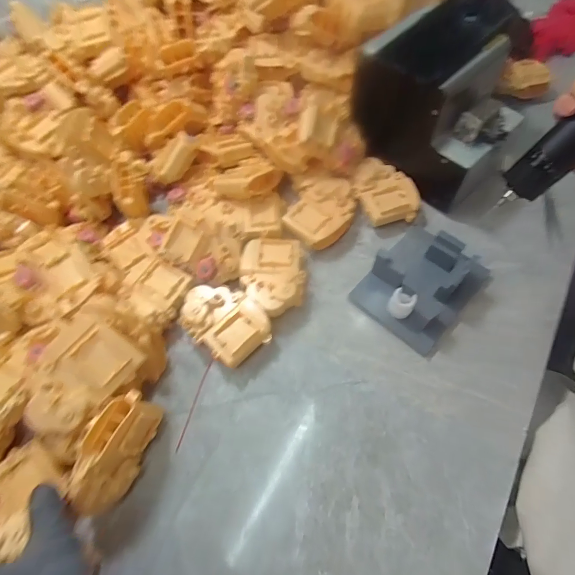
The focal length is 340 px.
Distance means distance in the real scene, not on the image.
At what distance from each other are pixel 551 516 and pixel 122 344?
1.265ft

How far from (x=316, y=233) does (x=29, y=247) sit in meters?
0.345

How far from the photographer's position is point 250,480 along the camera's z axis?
32.9 cm

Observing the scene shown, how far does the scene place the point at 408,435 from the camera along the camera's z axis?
33.6cm

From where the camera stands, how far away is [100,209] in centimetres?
46.9

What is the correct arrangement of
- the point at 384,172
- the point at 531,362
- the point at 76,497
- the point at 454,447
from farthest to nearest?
1. the point at 384,172
2. the point at 531,362
3. the point at 454,447
4. the point at 76,497

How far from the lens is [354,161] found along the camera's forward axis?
1.497ft

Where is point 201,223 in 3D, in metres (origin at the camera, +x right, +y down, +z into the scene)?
(-0.100, -0.074, 0.407)

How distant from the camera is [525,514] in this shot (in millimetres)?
297

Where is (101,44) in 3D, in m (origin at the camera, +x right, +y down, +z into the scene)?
(-0.270, -0.354, 0.519)

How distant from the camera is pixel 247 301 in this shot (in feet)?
1.279

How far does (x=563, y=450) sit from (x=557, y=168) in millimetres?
237

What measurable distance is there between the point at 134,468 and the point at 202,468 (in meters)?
0.062

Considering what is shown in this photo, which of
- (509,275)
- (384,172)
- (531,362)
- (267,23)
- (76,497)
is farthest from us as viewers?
(267,23)

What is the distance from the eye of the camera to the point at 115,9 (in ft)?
1.944

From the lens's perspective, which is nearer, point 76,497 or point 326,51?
point 76,497

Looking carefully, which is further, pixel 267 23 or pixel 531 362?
pixel 267 23

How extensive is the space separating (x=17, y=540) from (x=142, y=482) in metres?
0.099

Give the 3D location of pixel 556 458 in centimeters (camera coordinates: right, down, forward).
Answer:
(23.4, 14.9, 28.9)

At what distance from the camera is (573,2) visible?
0.643 m

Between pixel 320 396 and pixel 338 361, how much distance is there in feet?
0.141

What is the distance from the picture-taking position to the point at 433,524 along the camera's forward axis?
29.9 centimetres

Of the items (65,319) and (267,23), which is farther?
(267,23)
